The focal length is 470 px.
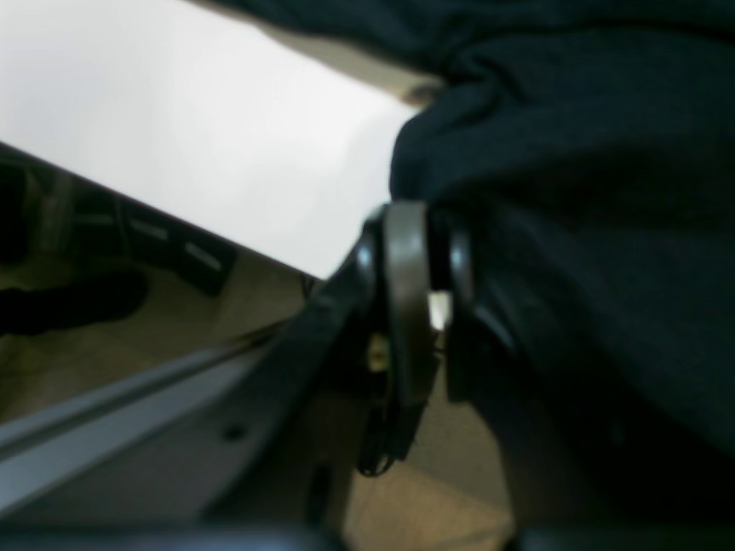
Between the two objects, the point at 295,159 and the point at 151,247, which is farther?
the point at 151,247

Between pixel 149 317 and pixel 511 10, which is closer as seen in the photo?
pixel 511 10

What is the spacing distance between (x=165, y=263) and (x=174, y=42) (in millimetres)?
941

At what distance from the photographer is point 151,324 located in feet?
3.685

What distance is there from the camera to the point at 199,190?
0.582 ft

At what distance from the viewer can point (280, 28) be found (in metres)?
0.166

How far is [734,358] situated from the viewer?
0.116m

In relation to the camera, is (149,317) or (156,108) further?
(149,317)

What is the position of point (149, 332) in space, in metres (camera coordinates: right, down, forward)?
(-0.483, 0.128, 1.127)

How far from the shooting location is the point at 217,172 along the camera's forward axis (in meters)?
0.175

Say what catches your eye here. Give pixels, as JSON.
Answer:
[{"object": "cloth", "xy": [693, 180]}, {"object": "metal rail", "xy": [56, 427]}]

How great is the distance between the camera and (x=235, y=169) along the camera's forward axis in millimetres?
173

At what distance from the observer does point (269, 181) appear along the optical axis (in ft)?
0.557

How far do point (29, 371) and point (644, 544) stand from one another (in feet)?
4.871

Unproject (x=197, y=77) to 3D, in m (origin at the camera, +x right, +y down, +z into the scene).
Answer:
(-0.060, -0.071, 0.176)

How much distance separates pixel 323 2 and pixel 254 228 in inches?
3.10

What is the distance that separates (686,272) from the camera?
119 mm

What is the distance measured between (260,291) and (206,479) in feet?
3.259
